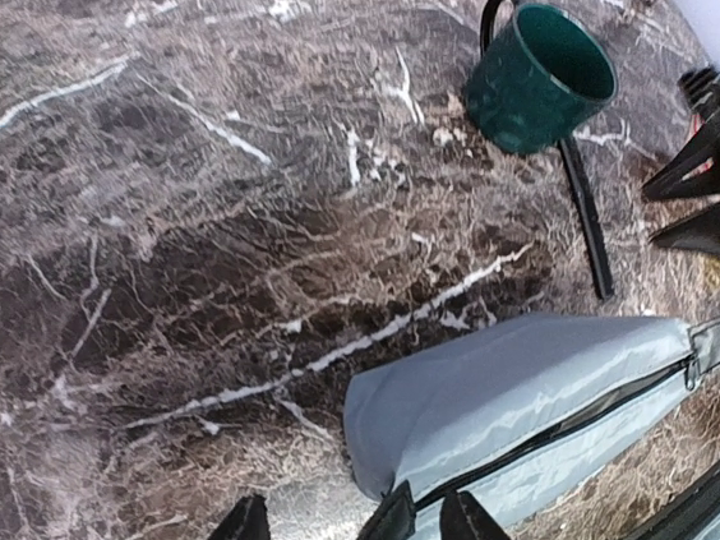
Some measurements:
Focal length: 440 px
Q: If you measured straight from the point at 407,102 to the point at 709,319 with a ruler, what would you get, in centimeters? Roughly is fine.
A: 36 cm
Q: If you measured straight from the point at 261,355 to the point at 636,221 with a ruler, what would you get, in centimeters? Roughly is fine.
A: 33 cm
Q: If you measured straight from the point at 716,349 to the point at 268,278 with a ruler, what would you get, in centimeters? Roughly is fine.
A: 26 cm
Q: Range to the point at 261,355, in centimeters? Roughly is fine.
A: 23 cm
